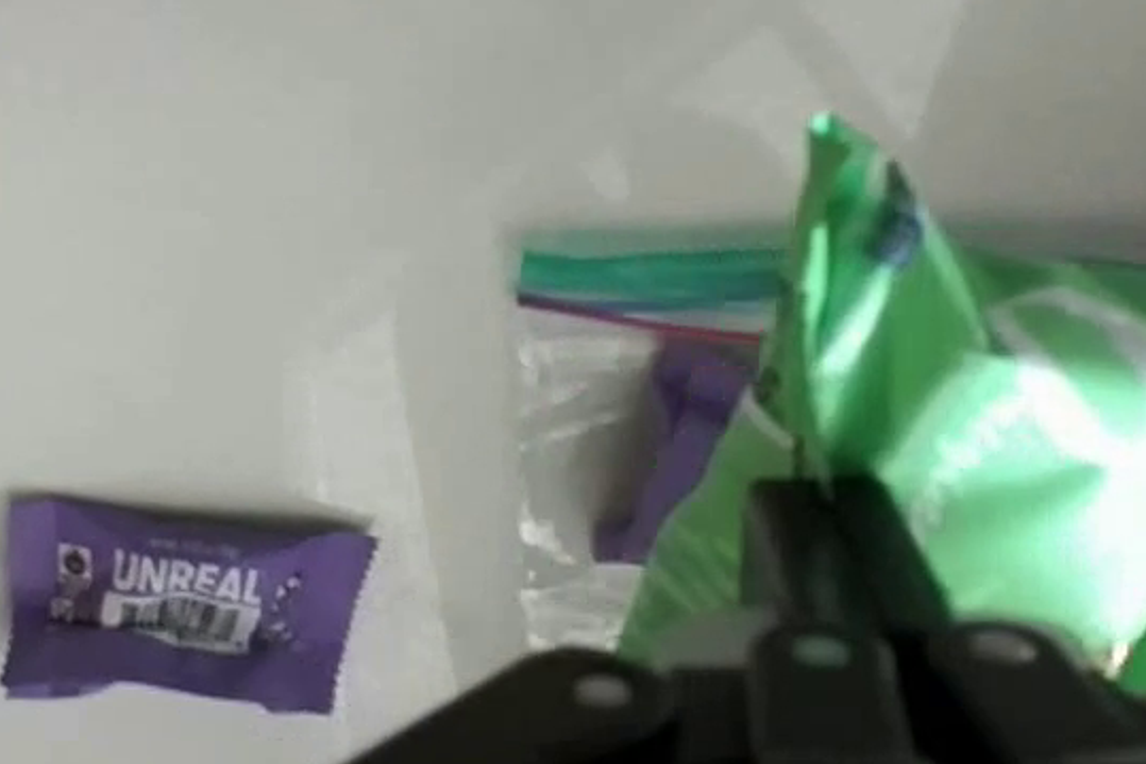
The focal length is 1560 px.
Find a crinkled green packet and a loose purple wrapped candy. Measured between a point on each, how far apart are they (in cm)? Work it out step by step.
Crinkled green packet: pixel (1074, 437), depth ~ 16.2 cm
Loose purple wrapped candy: pixel (183, 603), depth ~ 32.1 cm
Gap across the image ~ 13.3 cm
Depth gap = 32.1 - 16.2 = 15.9 cm
Total distance = sqrt(gap across the image**2 + depth gap**2) = sqrt(13.3**2 + 15.9**2) = 20.7 cm
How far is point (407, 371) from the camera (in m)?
0.31
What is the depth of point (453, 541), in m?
0.34
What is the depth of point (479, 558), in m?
0.34
